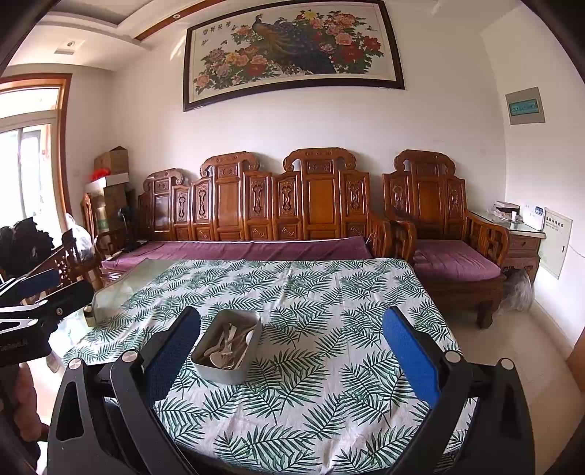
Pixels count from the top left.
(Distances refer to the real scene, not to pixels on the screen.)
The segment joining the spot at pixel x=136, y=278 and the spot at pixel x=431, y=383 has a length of 1152 mm.
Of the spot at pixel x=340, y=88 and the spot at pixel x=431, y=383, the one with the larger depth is the spot at pixel x=340, y=88.
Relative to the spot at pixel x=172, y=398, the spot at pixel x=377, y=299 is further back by 316 mm.
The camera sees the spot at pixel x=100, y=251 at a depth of 1427 mm.
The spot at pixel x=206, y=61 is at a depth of 1355 mm.
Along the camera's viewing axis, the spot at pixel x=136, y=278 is 888 mm out.
